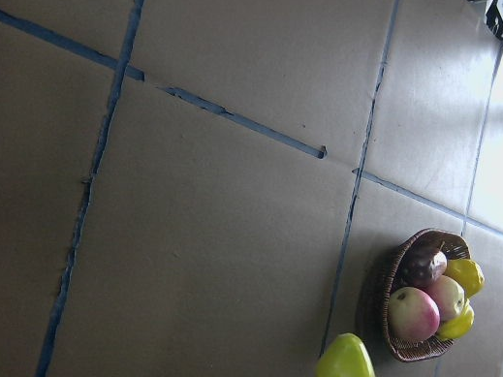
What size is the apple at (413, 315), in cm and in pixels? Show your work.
Physical span ≈ 8.2 cm
Opposite edges: (413, 288), (413, 341)
Apparent span = 341 − 288 = 53 px
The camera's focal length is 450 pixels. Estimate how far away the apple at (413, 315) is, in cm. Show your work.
Distance = focal length × physical span ÷ apparent span = 450 × 8.2 ÷ 53 = 69.6 cm
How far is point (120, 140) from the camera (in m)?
0.422
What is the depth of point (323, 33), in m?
0.597
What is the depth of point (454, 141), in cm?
88.1
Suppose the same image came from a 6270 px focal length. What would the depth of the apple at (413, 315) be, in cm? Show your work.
Distance = focal length × physical span ÷ apparent span = 6270 × 8.2 ÷ 53 = 970.1 cm
